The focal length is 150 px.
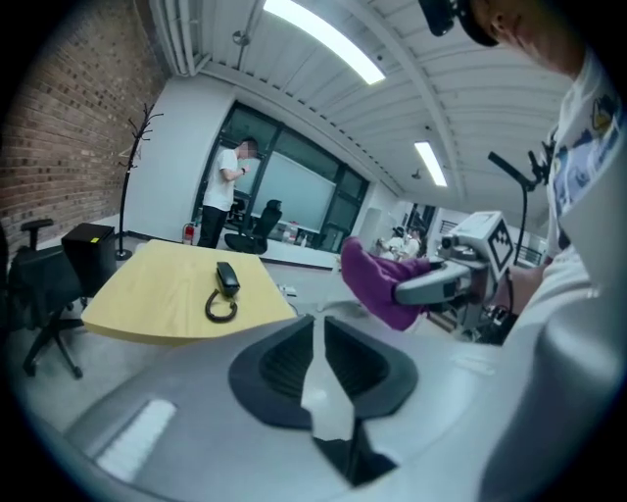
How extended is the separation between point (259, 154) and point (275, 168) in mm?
396

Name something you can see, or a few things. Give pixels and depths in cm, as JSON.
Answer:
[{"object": "handset", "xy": [227, 278], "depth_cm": 42.1}, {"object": "cloth", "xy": [377, 284], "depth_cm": 16.2}]

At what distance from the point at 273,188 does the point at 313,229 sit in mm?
1268

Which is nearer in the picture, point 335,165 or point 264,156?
point 264,156

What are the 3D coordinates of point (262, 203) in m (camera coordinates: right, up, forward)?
(-0.996, 0.780, 2.617)

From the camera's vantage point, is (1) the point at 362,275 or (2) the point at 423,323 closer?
(1) the point at 362,275

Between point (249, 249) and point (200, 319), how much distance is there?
1.658 metres

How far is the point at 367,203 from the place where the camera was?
3627 mm

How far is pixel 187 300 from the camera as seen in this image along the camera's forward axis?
1.077 ft

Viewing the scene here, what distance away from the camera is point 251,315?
39.1 centimetres

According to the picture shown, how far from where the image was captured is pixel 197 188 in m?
1.889

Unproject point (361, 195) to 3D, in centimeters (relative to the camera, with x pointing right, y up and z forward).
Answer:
(126.7, 134.1, 378.1)

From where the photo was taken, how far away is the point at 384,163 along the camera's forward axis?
2973 mm

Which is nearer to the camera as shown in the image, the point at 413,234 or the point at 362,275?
the point at 362,275

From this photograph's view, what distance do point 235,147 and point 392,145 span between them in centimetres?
281.9

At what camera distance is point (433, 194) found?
3175 millimetres

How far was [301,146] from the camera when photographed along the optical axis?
268.5 centimetres

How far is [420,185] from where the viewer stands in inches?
122.16
